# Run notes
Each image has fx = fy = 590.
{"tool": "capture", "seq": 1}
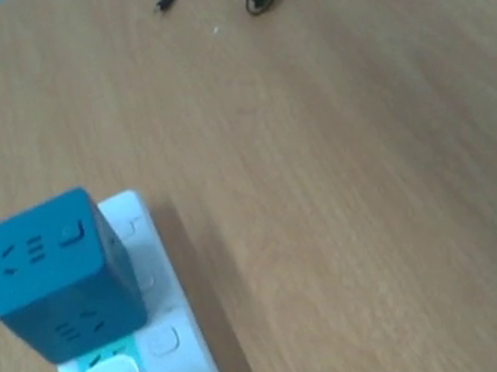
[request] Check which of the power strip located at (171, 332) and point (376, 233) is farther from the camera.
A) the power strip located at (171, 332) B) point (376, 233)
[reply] B
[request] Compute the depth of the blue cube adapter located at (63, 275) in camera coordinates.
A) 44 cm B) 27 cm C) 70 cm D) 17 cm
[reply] B
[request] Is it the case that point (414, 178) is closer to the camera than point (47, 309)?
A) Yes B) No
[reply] B
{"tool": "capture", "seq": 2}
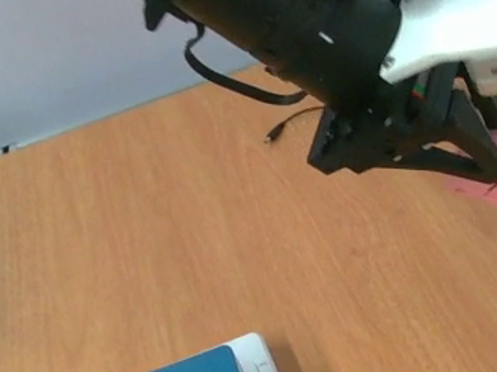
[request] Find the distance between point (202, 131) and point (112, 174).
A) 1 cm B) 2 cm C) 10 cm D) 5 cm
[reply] C
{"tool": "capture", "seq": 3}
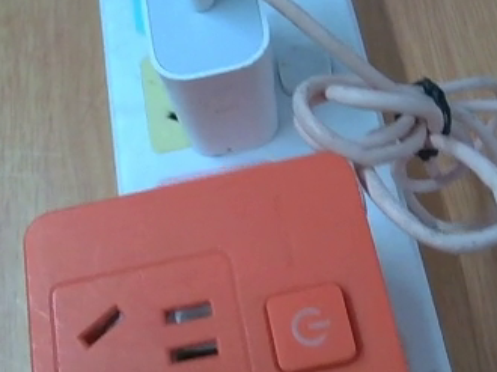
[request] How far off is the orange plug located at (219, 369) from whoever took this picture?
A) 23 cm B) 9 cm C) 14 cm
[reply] B
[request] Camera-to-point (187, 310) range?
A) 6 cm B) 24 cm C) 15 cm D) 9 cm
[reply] D
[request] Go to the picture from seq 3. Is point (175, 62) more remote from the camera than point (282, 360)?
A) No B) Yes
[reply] B
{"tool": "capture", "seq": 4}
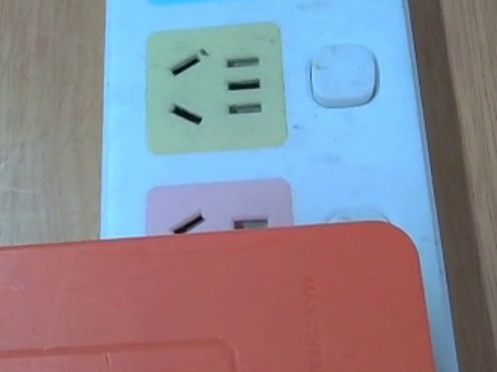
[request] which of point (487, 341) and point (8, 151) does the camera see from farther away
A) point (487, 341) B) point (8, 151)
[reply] B
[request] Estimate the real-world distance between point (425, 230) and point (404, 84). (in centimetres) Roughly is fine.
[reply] 4 cm
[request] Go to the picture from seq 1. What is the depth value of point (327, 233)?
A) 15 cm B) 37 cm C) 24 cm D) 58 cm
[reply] B
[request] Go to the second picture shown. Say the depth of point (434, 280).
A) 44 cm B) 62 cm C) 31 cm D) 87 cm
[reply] A
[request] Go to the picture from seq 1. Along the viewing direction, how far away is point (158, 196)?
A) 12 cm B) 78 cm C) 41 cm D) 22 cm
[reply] C
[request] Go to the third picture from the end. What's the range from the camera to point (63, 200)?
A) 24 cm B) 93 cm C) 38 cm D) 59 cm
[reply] D
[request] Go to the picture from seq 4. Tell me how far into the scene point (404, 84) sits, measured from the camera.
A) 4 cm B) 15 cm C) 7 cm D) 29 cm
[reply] B
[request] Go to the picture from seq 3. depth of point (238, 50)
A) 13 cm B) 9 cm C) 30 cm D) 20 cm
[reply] A
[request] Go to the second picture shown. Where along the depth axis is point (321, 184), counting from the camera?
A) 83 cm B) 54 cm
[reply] B
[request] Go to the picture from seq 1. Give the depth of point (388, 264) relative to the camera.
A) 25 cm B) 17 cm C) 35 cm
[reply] C
